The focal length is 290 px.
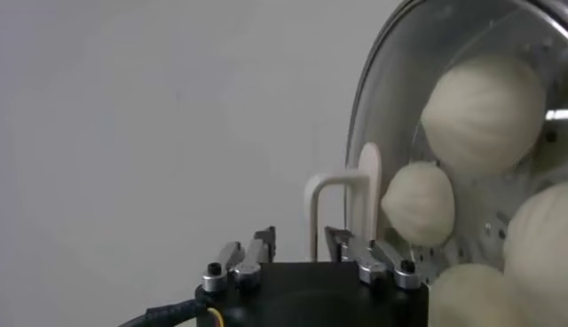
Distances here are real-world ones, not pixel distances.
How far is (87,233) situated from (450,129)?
55.7cm

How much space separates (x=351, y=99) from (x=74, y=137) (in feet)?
1.516

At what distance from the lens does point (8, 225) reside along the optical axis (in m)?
0.486

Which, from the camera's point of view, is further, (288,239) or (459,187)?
(288,239)

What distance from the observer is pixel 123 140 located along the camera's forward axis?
48.0 centimetres

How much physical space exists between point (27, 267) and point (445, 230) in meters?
0.643

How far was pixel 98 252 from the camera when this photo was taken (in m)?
0.497

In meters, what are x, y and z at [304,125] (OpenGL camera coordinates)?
(0.032, 0.065, -0.488)

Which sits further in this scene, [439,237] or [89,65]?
[89,65]

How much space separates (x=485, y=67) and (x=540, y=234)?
0.357 ft

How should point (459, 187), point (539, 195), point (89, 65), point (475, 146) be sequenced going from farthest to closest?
point (89, 65), point (459, 187), point (475, 146), point (539, 195)

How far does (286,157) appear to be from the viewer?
49.2 cm

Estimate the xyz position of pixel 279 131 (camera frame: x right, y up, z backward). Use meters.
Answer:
(-0.011, 0.054, -0.488)

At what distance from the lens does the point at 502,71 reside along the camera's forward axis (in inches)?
6.89

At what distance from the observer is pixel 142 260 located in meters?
0.501

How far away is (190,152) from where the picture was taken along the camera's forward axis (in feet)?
1.597

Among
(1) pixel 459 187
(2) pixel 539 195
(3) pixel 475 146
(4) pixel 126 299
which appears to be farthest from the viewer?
(4) pixel 126 299

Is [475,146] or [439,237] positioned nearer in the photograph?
[475,146]

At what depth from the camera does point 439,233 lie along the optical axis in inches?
10.07

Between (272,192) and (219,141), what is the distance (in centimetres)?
12.3

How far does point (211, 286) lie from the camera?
149mm

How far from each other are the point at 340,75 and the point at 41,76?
19.05 inches

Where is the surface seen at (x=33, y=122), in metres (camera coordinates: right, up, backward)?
(-0.411, 0.069, -0.471)
